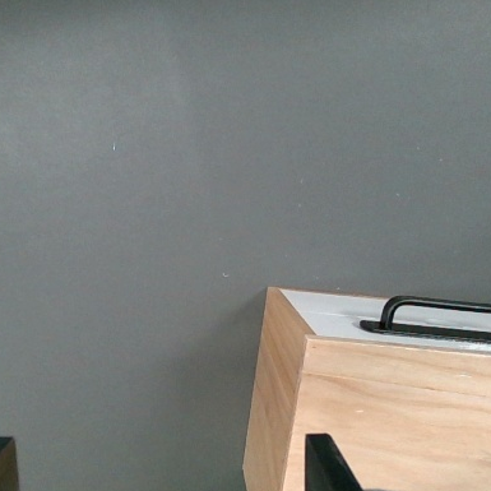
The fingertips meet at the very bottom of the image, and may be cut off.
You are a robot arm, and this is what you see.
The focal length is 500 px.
Is the gripper more to the left than the box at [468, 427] is? True or false? true
Give the horizontal offset in the image from the fingertips to the black bar handle. [cm] Positive means right. 24.0
How much more must the gripper move forward for its fingers to be level with the black bar handle? [cm] 29.7
What is the forward (approach-axis) distance from the jaw tips to the box? [cm] 26.4
